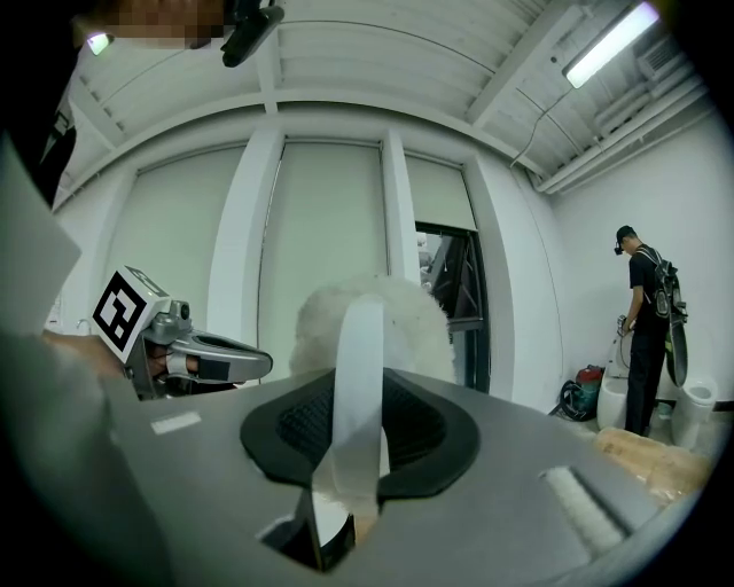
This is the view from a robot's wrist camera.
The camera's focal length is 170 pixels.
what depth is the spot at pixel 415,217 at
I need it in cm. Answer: 121.2
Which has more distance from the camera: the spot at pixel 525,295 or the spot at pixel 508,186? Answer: spot at pixel 508,186
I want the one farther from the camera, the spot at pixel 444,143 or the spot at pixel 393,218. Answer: spot at pixel 444,143
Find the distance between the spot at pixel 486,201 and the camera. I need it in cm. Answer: 119.8
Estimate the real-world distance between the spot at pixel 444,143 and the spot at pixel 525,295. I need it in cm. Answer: 145.4
